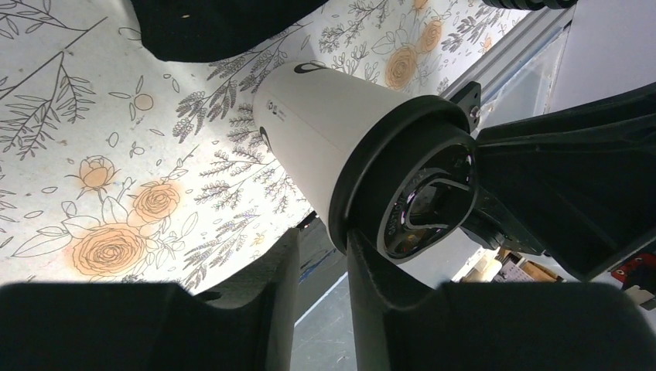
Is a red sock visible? Nope
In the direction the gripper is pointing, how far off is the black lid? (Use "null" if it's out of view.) Roughly 0.5 centimeters
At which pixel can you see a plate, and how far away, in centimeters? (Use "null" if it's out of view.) null
